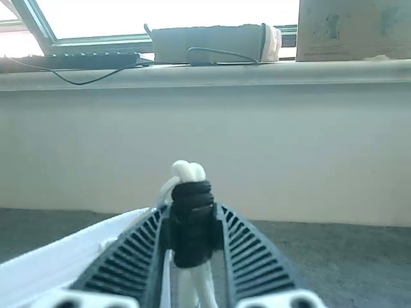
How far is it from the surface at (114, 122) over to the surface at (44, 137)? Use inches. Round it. 6 in
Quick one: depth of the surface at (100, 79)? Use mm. 457 mm
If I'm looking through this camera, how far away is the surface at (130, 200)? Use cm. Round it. 56 cm
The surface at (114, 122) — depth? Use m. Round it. 0.51 m
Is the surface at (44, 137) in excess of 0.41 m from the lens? Yes
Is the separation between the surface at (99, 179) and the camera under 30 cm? No
